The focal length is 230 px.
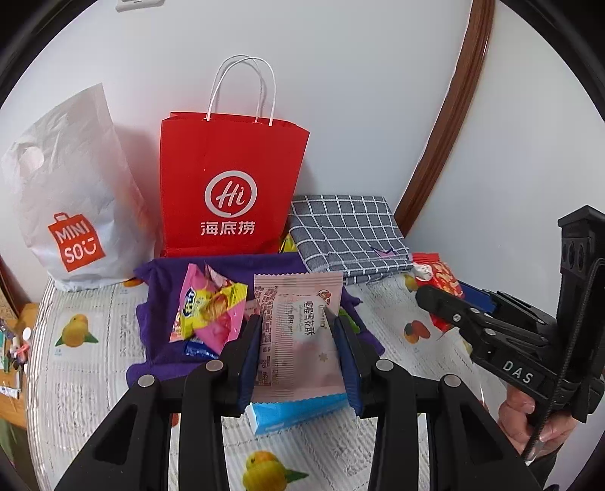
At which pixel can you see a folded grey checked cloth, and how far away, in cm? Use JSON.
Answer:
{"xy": [347, 233], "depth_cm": 54.1}

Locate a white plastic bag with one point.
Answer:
[72, 196]

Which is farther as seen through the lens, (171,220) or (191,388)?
(171,220)

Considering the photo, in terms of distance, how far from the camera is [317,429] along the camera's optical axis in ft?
0.812

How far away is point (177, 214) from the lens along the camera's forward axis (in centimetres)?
32.9

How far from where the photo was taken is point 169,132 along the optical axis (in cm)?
23.8

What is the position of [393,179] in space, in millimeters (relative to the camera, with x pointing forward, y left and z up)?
(629, -286, 250)

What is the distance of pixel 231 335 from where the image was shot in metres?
0.282

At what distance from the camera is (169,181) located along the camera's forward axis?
0.939 ft

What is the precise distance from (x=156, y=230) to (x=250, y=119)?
0.888 ft

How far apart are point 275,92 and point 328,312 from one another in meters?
0.416

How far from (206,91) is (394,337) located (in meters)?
0.567

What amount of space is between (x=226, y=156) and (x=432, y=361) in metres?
0.511

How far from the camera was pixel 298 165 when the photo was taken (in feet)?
1.179

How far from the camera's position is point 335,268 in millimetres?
438

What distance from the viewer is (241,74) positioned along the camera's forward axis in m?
0.300

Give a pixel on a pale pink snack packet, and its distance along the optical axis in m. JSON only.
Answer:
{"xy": [303, 335], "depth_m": 0.109}

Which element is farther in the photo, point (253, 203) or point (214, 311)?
point (253, 203)

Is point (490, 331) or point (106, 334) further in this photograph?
point (106, 334)

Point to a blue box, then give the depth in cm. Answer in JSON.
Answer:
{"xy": [295, 411], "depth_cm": 21.4}

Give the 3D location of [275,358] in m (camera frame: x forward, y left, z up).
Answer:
(0.103, 0.011, -0.046)

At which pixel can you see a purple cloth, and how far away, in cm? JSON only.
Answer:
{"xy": [166, 287], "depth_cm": 34.3}

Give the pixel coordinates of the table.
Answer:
(94, 377)
